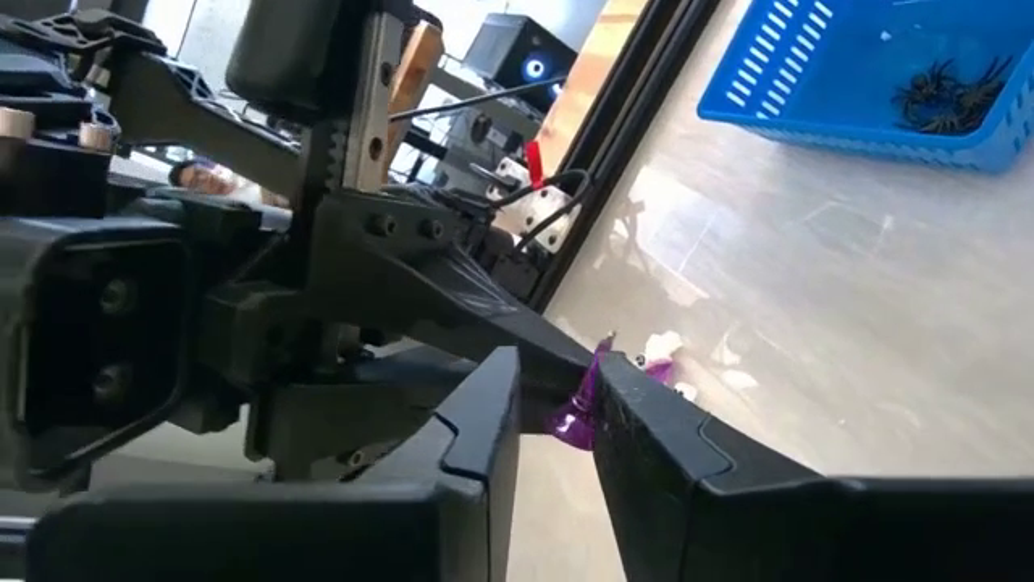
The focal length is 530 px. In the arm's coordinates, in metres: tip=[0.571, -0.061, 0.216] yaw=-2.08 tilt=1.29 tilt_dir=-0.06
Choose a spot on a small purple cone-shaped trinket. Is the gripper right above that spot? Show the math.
Small purple cone-shaped trinket: at (572, 422)
Going straight down, the gripper lands at: (992, 525)
Gap right in the image ≈ -0.014 m
Gap up in the image ≈ -0.002 m
Image right, in the arm's axes = (cos(yaw), sin(yaw)) = (cos(-2.08), sin(-2.08)) = (-0.487, -0.873)
Image up, in the arm's axes = (-sin(yaw), cos(yaw)) = (0.873, -0.487)
Move = gap right × image right + gap up × image up = -0.014 × (-0.487, -0.873) + (-0.002) × (0.873, -0.487) = (0.005, 0.013) m
Goal = tip + move = (0.571, -0.061) + (0.005, 0.013) = (0.576, -0.048) m
Distance to move = √(0.005² + 0.013²) = 0.014 m
Lined up (within 0.02 m)? 0.014 < 0.02, so yes
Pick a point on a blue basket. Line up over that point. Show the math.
Blue basket: at (819, 59)
Going straight down, the gripper lands at: (992, 525)
Gap right in the image ≈ 0.046 m, ignoring height (the point only appears left of the landing spot because of the viewpoint)
Gap up in the image ≈ 0.255 m
Image right, in the arm's axes = (cos(yaw), sin(yaw)) = (cos(-2.08), sin(-2.08)) = (-0.487, -0.873)
Image up, in the arm's axes = (-sin(yaw), cos(yaw)) = (0.873, -0.487)
Move = gap right × image right + gap up × image up = 0.046 × (-0.487, -0.873) + 0.255 × (0.873, -0.487) = (0.200, -0.164) m
Goal = tip + move = (0.571, -0.061) + (0.200, -0.164) = (0.771, -0.225) m
Distance to move = √(0.200² + (-0.164)²) = 0.259 m
Already lined up (within 0.02 m)? 0.259 ≥ 0.02, so no
